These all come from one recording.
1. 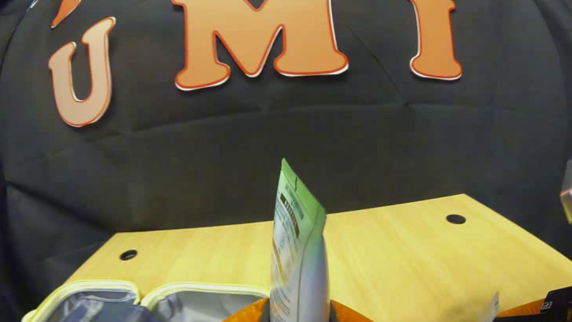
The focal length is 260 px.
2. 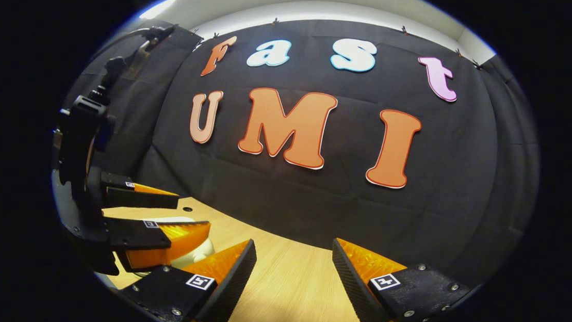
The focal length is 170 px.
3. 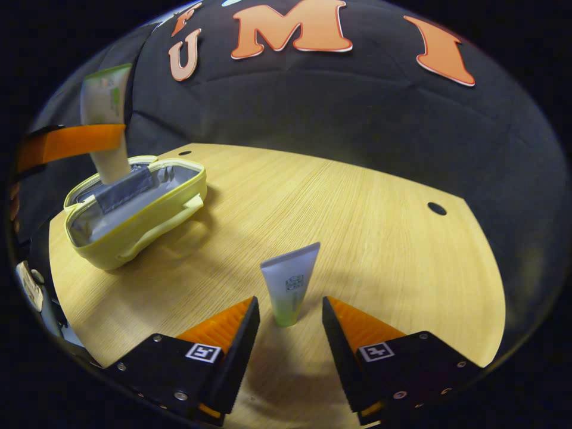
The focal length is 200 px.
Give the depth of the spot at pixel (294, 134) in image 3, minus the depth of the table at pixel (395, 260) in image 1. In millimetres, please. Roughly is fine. 91 millimeters.
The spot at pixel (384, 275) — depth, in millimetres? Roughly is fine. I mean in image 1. About 398 millimeters.
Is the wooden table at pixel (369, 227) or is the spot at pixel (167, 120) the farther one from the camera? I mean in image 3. The spot at pixel (167, 120).
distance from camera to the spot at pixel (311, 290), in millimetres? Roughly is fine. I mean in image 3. About 211 millimeters.
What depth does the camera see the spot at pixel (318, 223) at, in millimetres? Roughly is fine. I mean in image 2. About 592 millimeters.
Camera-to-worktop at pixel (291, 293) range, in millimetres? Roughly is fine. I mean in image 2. About 322 millimeters.
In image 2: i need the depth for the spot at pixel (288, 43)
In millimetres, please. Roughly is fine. About 601 millimeters.
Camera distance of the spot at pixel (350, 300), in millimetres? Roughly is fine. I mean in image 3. About 196 millimeters.
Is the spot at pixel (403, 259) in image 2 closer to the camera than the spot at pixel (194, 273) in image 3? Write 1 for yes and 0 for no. 0
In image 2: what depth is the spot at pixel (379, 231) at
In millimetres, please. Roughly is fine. About 503 millimeters.
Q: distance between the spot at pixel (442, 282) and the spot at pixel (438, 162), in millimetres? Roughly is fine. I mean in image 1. About 401 millimeters.
